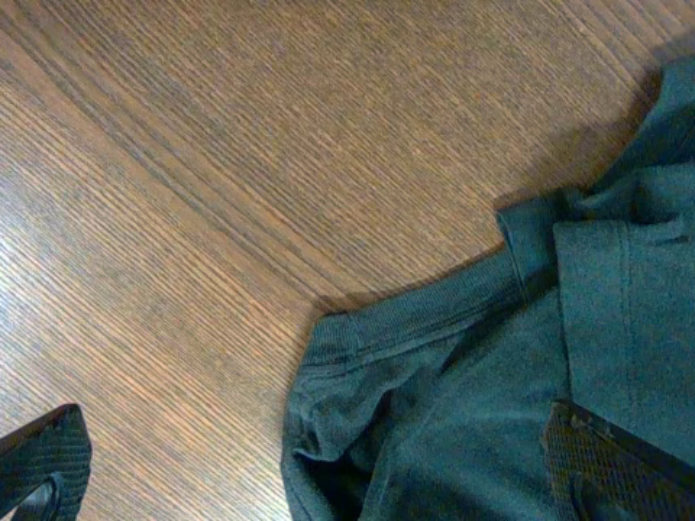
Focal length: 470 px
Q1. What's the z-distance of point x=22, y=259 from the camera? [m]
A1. Approx. 0.192 m

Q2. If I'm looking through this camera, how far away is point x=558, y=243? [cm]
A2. Approx. 18.8 cm

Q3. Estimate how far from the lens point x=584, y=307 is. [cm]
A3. Approx. 19.3 cm

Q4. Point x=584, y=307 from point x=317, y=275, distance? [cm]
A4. Approx. 10.9 cm

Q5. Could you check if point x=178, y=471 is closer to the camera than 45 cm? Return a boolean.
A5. True

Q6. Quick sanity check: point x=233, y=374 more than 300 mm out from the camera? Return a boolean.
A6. False

